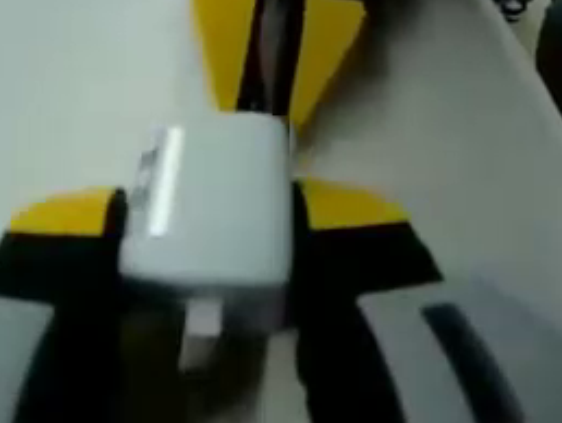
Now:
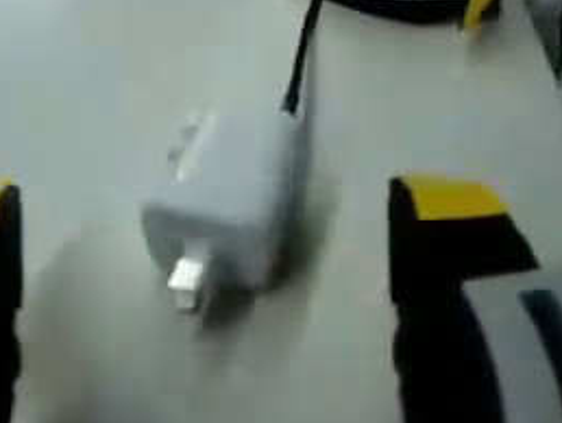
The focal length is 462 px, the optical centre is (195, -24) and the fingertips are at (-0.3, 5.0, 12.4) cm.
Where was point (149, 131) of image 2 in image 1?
[74, 134]
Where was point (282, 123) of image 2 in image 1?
[262, 129]
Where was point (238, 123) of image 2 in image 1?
[209, 142]
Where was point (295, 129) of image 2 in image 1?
[280, 132]
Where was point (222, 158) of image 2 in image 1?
[203, 192]
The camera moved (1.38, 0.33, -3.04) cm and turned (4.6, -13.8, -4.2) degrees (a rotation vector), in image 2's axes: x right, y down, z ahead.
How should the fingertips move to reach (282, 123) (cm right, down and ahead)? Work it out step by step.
In image 1: (262, 129)
Lens distortion: small
Corrected for the turn = (262, 129) rotated by (-4.6, 13.8, 4.2) degrees = (372, 193)
Disparity in x = 372 - 282 = 90 px
Pixels from centre = 372 - 195 = 177 px
Depth = (focal length · move right - pixels from centre · move ahead) / disparity = (462 · 1.38 - 177 · (-3.04)) / 90 = (637.56 - (-538.08)) / 90 = 1175.64 / 90 = 13.1 cm
Right of the camera ≈ 2.6 cm
Down from the camera ≈ 4.4 cm
Offset = (right, down, depth) - fingertips = (2.6, 4.4, 13.1) - (-0.3, 5.0, 12.4) = (2.9, -0.6, 0.7) cm
Between the fingers? maybe
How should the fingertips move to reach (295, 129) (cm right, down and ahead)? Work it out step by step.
In image 1: (280, 132)
Lens distortion: small
Corrected for the turn = (280, 132) rotated by (-4.6, 13.8, 4.2) degrees = (393, 200)
Disparity in x = 393 - 295 = 98 px
Pixels from centre = 393 - 195 = 198 px
Depth = (focal length · move right - pixels from centre · move ahead) / disparity = (462 · 1.38 - 198 · (-3.04)) / 98 = (637.56 - (-601.92)) / 98 = 1239.48 / 98 = 12.6 cm
Right of the camera ≈ 2.9 cm
Down from the camera ≈ 4.5 cm
Offset = (right, down, depth) - fingertips = (2.9, 4.5, 12.6) - (-0.3, 5.0, 12.4) = (3.2, -0.5, 0.2) cm
Between the fingers? maybe
